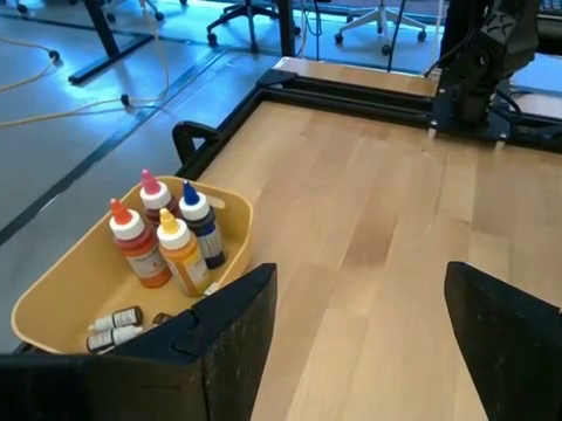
Query: For a two-finger grasp, how wide is the small red bottle at pixel [136, 241], in metres?
Result: roughly 0.034 metres
Query: Need depth of the small red bottle at pixel [136, 241] from the camera. In metres, please.
Result: roughly 0.367 metres
Query: Say the depth of the pink-labelled bottle at pixel [157, 198]. In metres, please.
Result: roughly 0.384 metres
